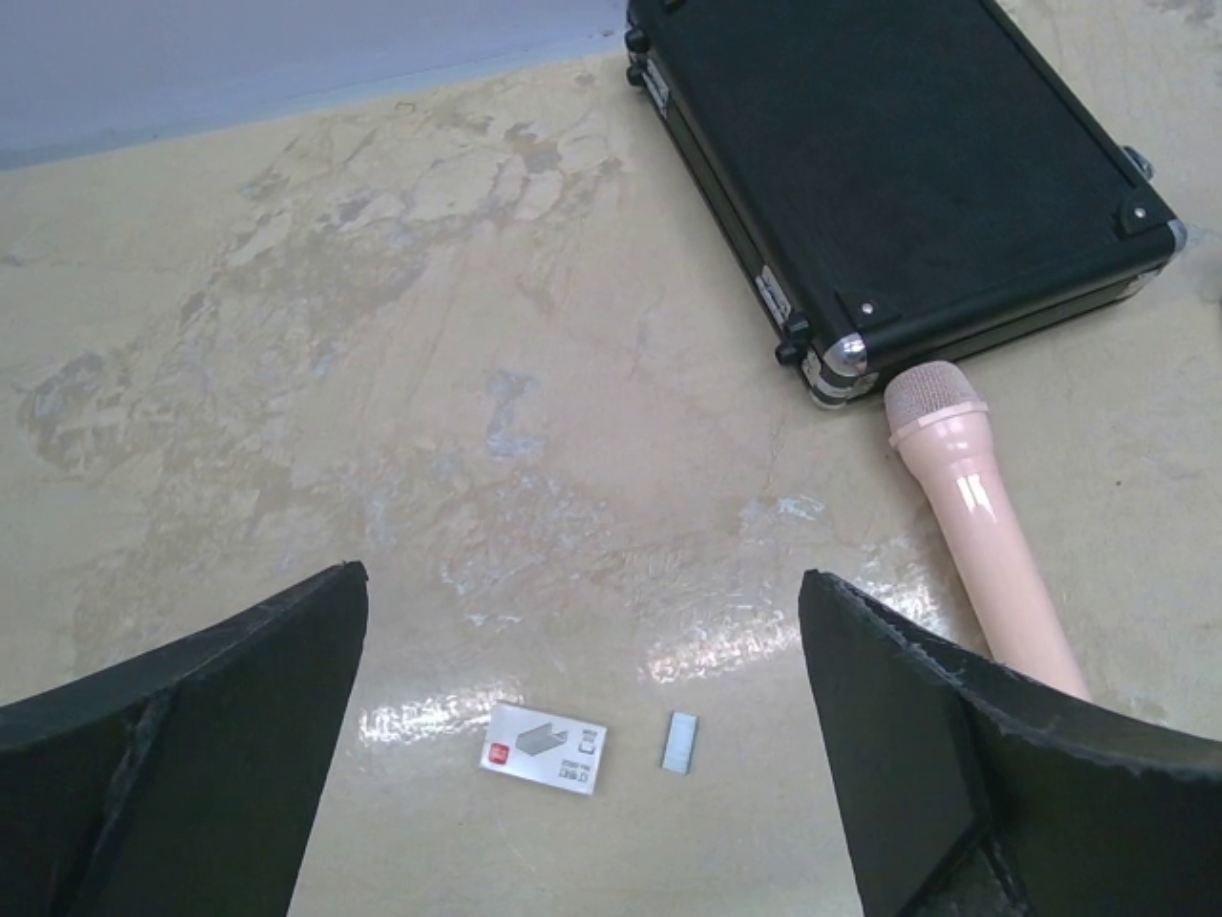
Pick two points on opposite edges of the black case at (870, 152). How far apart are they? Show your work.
Real size ≈ 20.8 cm
Opposite edges: (722, 232), (1044, 61)
Size in the image = √((1044 − 722)² + (232 − 61)²) = 365 px
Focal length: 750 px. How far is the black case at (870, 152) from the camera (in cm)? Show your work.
Depth = focal length × real size / size in the image = 750 × 20.8 / 365 = 42.7 cm
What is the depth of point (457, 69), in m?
0.52
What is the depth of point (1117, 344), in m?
0.42
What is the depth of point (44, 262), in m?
0.47
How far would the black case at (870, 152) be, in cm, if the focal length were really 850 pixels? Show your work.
Depth = focal length × real size / size in the image = 850 × 20.8 / 365 = 48.4 cm
